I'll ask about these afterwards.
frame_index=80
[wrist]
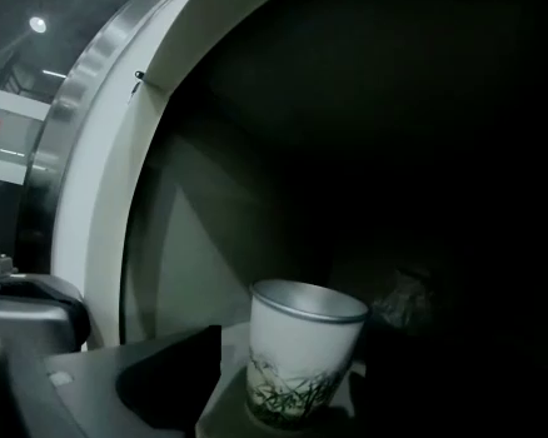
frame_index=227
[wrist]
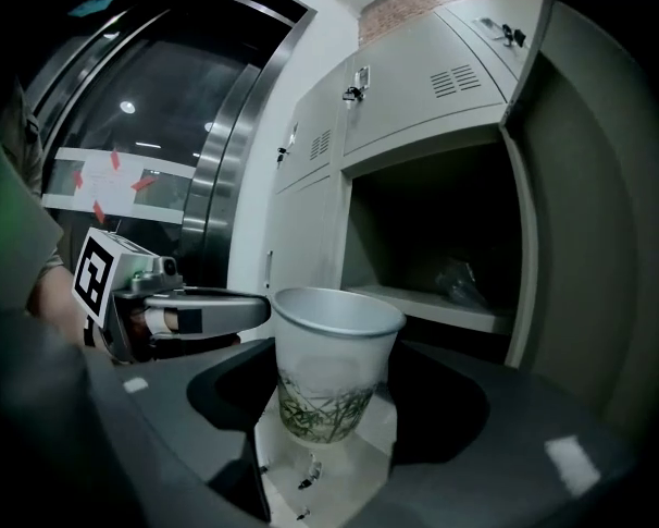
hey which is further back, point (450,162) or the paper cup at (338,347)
point (450,162)
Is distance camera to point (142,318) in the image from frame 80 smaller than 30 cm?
yep
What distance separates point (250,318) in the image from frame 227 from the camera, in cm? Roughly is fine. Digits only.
13
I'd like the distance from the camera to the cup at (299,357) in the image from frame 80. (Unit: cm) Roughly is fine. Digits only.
7
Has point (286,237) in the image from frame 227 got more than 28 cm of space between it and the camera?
yep
